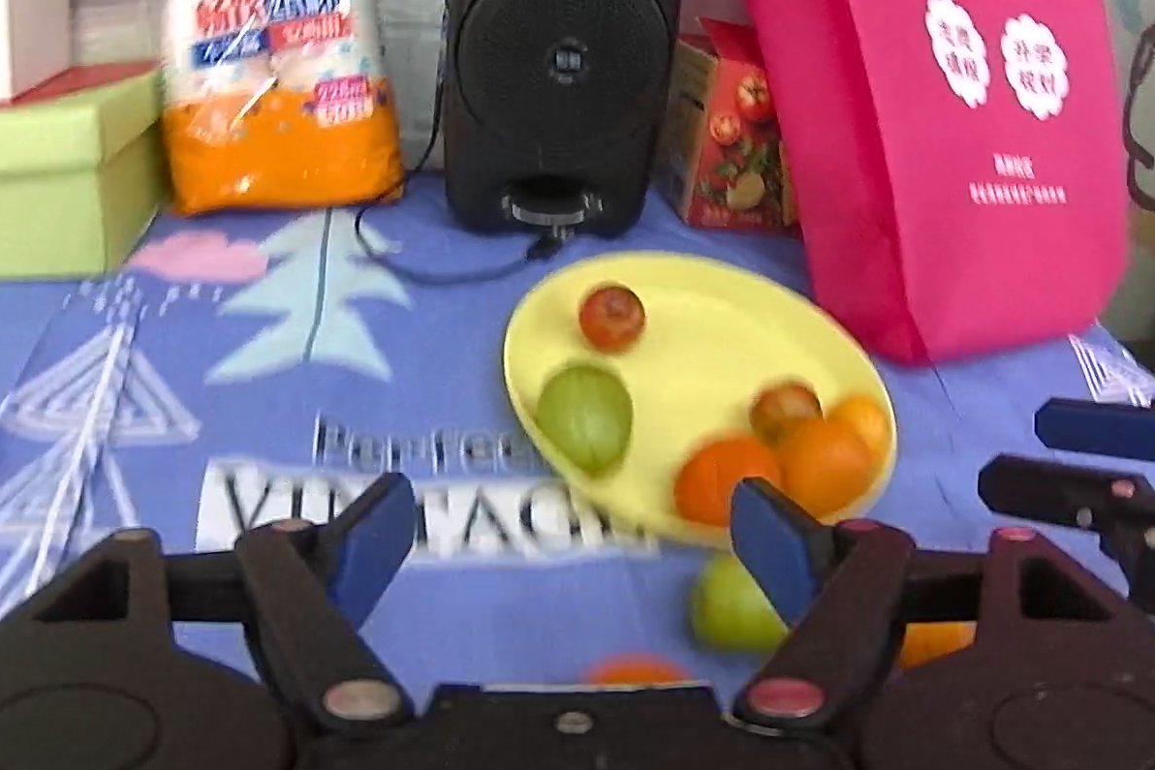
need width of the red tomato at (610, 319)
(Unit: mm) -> 31 mm
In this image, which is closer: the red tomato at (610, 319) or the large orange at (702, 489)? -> the large orange
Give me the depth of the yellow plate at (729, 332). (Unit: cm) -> 37.6 cm
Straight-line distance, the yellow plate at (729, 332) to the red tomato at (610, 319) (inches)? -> 3.1 in
